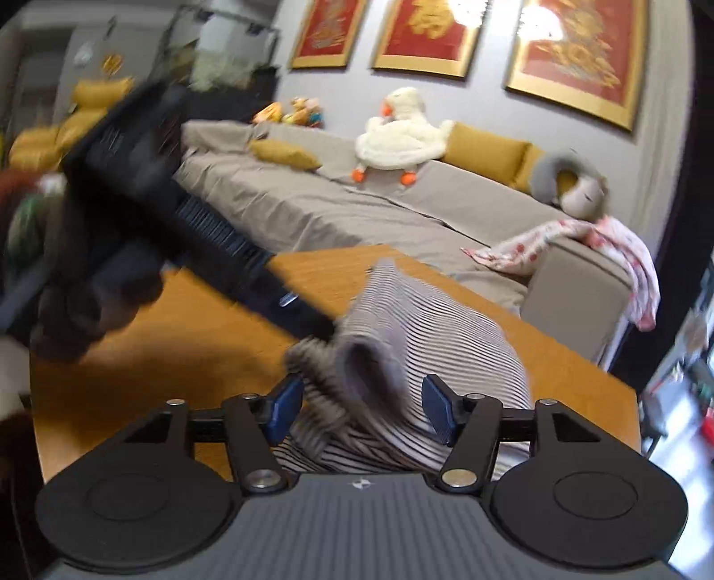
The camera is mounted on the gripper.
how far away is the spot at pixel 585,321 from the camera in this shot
63 centimetres
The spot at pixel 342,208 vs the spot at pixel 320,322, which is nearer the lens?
The spot at pixel 320,322
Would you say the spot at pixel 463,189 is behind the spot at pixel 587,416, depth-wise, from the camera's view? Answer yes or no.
Yes
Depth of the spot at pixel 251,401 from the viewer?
10 centimetres
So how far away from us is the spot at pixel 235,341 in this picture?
27 centimetres
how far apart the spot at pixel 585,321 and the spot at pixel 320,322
70 centimetres
